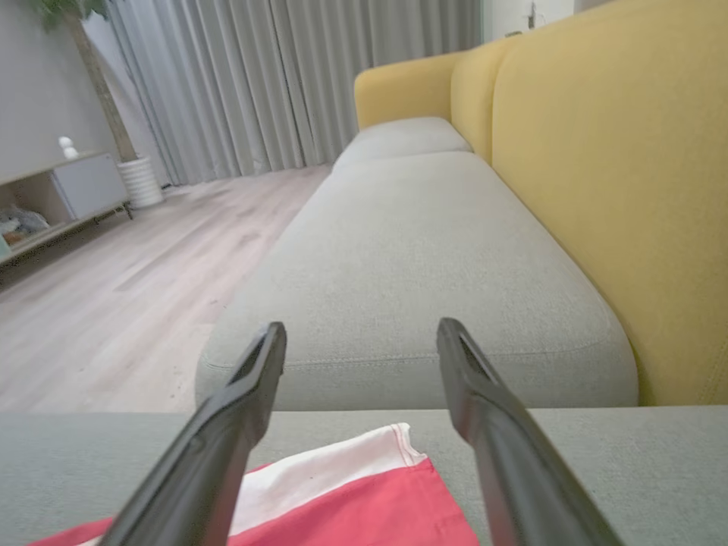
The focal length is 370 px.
Looking at this photo, would you say the spot at pixel (302, 442) is nearer to the camera than the spot at pixel (45, 343)? Write 1 for yes and 0 for no.
Answer:
1
Looking at this photo, would you say the spot at pixel (311, 61) is nearer to the camera than the spot at pixel (7, 136)? Write 1 for yes and 0 for no.
Answer:
0
Looking at this photo, would you say the spot at pixel (662, 404) is nearer to the camera than the spot at pixel (69, 293)? Write 1 for yes and 0 for no.
Answer:
1
Less than 4 metres between the lens and the spot at pixel (82, 199)? Write 1 for yes and 0 for no.
Answer:
1
How far is the spot at pixel (69, 293) located from the spot at pixel (82, 199)?
Answer:
0.91 metres
